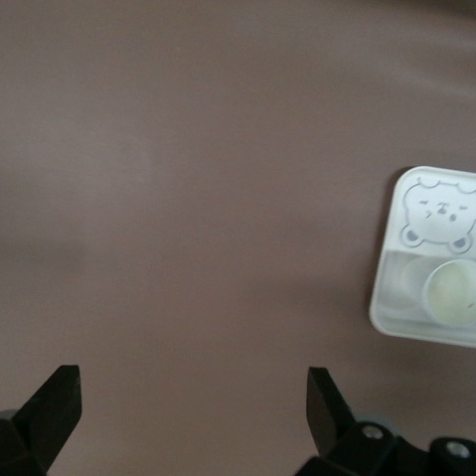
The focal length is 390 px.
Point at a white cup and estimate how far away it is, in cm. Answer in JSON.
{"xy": [454, 291], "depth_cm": 42.9}
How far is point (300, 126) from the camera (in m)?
0.486
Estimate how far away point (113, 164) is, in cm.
50.0
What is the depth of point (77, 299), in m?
0.526
